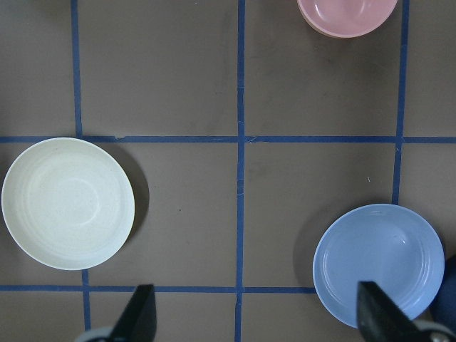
**Turning the image 90 degrees clockwise, in which half would the pink plate near (336, 18) land, top or bottom?**
bottom

**Sliding the pink plate near (336, 18) straight sideways out of the frame, which way is the shorter trip, right or left?**
right

